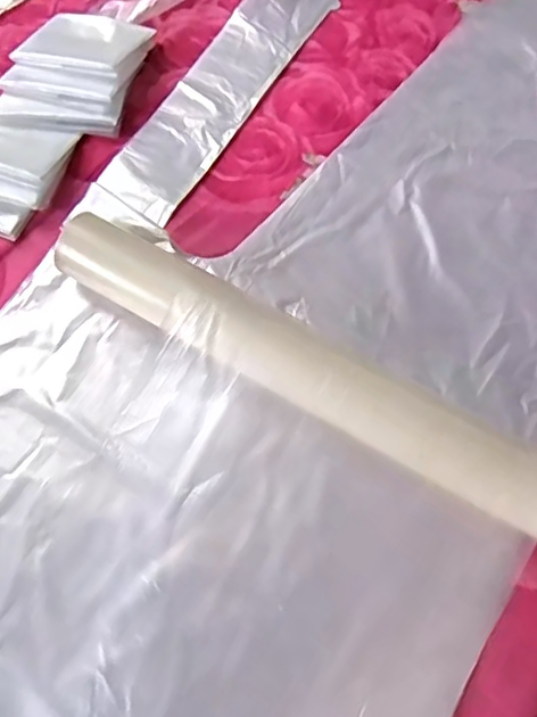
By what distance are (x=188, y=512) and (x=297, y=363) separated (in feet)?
0.302

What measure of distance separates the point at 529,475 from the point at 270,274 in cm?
17.7

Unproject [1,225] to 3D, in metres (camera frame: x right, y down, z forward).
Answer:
(-0.165, -0.082, 0.406)

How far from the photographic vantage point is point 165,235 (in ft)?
1.275

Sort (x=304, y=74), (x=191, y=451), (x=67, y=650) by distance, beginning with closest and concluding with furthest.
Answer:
(x=67, y=650), (x=191, y=451), (x=304, y=74)

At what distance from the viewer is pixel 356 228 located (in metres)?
0.405

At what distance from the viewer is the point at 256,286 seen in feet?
1.278

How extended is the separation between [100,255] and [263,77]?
0.183 m

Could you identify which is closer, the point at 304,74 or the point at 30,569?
the point at 30,569

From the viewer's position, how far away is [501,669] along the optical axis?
31.6 centimetres

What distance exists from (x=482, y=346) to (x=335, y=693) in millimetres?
190

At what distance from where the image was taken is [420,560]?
1.073ft

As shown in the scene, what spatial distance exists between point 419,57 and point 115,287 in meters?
0.272

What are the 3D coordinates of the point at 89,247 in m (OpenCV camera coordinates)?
(-0.101, -0.063, 0.372)

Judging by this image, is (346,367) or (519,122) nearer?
(346,367)

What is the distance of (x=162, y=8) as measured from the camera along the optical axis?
47.2cm

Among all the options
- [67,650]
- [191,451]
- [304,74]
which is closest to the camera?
[67,650]

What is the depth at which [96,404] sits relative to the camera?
36.4cm

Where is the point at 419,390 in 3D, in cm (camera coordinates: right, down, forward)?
(7.4, 1.5, 33.2)

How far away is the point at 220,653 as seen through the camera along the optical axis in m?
0.319

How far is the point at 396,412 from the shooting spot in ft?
1.093

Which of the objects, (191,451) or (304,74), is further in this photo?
(304,74)

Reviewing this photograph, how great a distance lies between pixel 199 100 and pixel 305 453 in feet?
0.826
